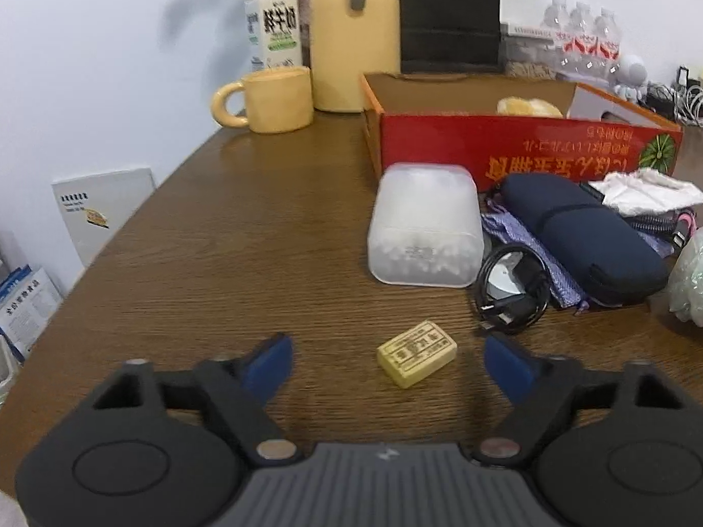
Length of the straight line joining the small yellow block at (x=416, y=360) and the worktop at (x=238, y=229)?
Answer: Straight line: 7.2 inches.
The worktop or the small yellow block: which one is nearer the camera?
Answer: The small yellow block.
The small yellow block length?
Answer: Roughly 1.3 inches.
